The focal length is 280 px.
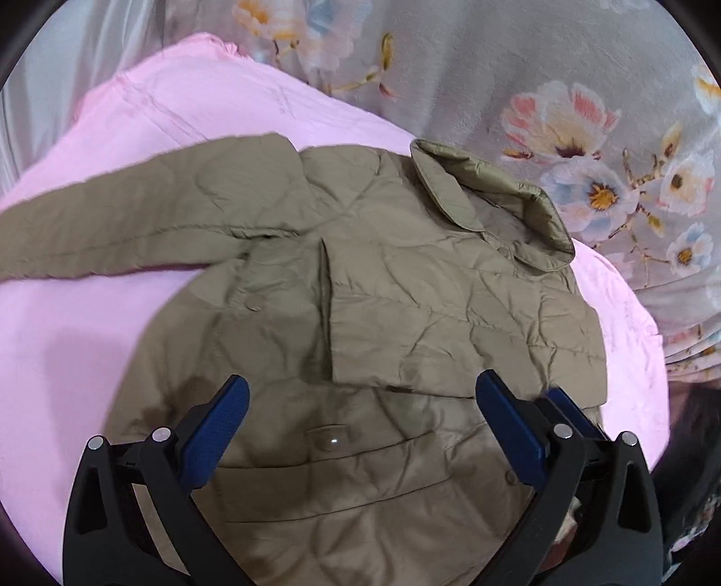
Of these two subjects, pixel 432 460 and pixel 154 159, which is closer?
pixel 432 460

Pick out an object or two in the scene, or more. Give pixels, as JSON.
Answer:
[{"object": "pink sheet", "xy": [90, 361]}, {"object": "floral fabric", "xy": [563, 90]}]

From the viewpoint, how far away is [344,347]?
17.7 centimetres

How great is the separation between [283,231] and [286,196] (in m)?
0.040

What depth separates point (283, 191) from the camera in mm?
230

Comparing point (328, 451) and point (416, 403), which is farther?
point (416, 403)

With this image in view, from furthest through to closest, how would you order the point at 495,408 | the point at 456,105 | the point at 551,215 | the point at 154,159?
the point at 456,105 > the point at 551,215 > the point at 154,159 > the point at 495,408

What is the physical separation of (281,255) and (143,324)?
4.65 inches

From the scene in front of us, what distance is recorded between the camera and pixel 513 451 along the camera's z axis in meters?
0.069

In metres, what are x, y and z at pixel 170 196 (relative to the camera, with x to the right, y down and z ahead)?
(-0.164, -0.082, 0.189)

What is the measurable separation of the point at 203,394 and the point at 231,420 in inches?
2.17

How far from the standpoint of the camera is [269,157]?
242 millimetres

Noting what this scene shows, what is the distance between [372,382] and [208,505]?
0.409ft

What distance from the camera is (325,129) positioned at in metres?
0.342

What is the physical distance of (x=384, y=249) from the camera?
0.243m

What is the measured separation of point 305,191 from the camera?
242mm

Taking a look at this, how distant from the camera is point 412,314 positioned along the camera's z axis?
0.212m

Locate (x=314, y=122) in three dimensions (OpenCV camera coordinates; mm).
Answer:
(-64, -241, 340)
